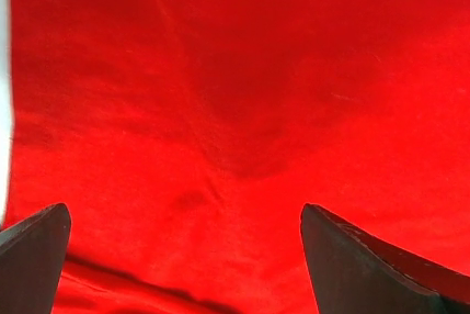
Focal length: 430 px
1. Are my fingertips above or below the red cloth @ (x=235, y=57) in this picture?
Below.
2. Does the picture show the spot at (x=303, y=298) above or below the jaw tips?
Below.
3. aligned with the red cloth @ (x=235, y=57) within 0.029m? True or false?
False.
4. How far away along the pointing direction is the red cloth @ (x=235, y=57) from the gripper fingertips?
35mm.
